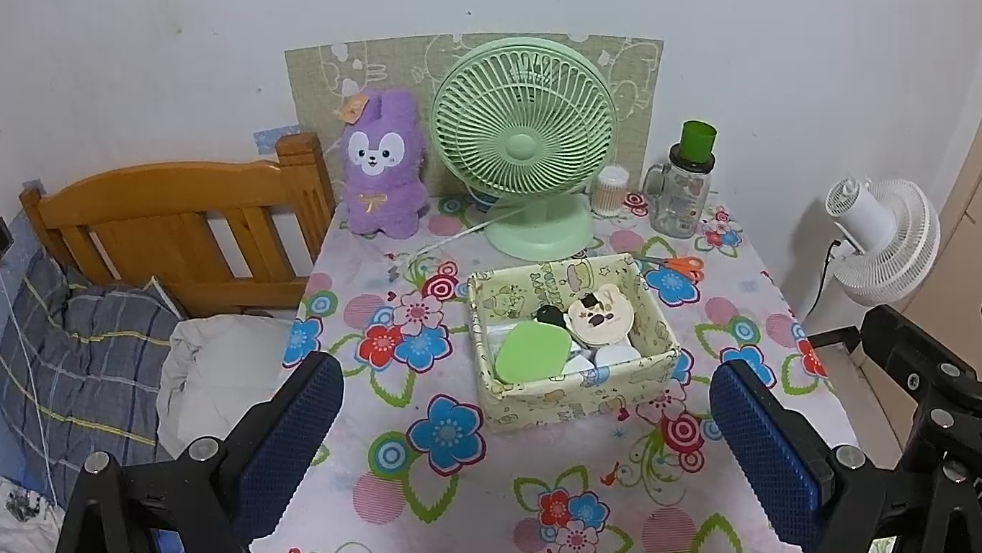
1. Pushing it toward the image centre, which direction does the wooden bed headboard at (148, 217) go: left or right?
1: left
2: right
2
2. Turning the camera which way, left or right, would fail to move the wooden bed headboard at (148, 217) toward the centre of the frame?
1: right
2: left
1
